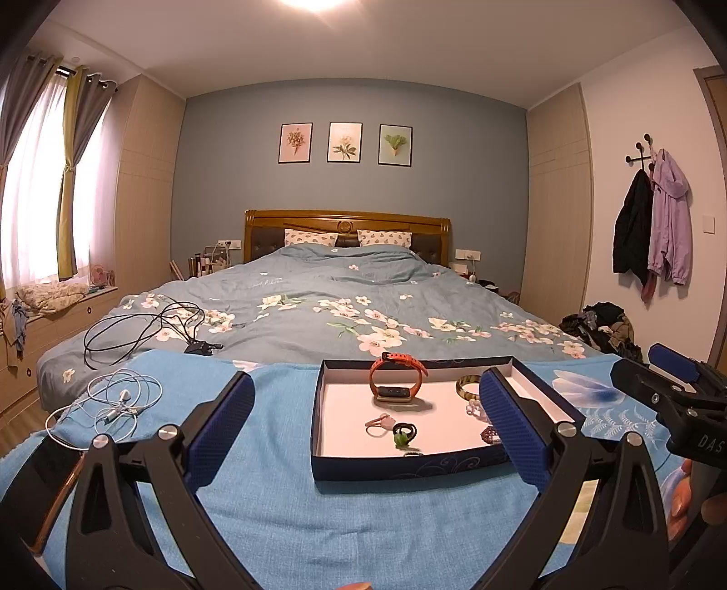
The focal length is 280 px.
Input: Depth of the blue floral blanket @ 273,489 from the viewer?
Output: 18.0 cm
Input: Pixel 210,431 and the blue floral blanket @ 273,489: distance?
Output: 16.6 cm
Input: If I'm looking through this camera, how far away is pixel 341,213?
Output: 233.4 cm
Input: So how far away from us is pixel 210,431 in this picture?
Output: 6.9 cm
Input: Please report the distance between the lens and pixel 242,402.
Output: 9.5 cm
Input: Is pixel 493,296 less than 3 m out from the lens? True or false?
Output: True
